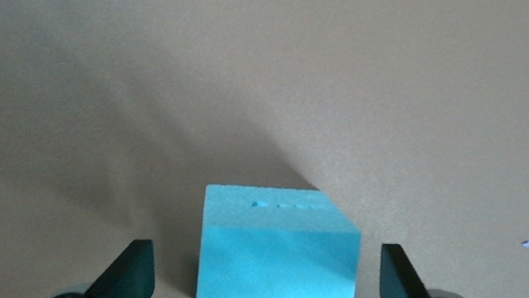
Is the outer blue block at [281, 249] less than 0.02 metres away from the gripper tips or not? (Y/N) N
